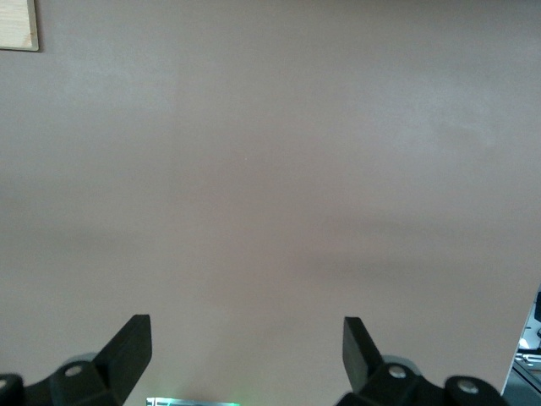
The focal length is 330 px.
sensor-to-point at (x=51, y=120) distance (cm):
54.7
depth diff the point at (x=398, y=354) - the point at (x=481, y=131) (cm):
10.2
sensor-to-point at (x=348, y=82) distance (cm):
55.7
